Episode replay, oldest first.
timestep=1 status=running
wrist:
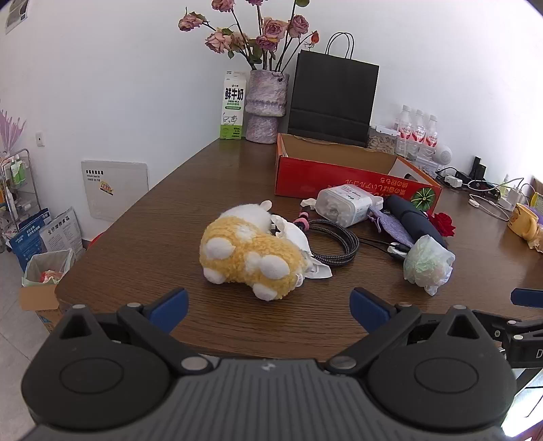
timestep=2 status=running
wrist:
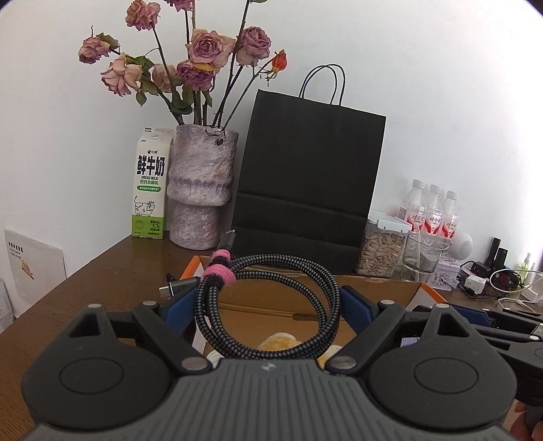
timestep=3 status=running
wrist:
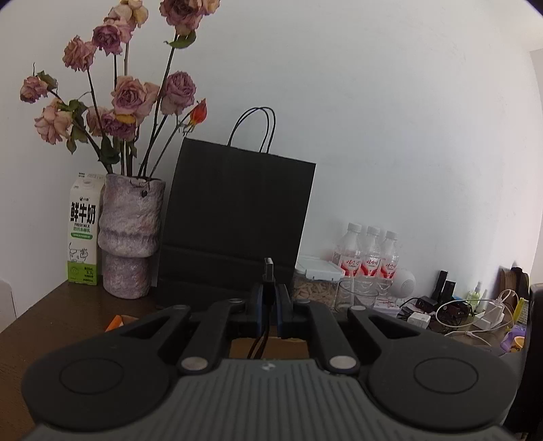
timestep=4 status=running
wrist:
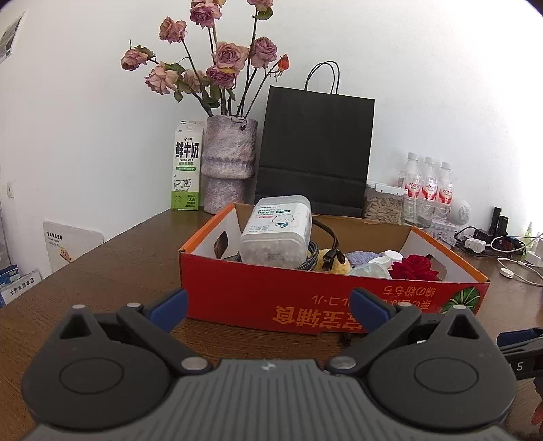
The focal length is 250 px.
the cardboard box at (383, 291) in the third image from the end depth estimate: 12.8 inches
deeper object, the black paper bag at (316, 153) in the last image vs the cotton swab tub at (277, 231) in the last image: the black paper bag
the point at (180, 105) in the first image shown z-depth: 33.0 inches
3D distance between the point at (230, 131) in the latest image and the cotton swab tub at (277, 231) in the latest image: 15.5 inches
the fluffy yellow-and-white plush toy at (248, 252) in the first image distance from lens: 8.5 inches
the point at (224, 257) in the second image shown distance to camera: 6.3 inches
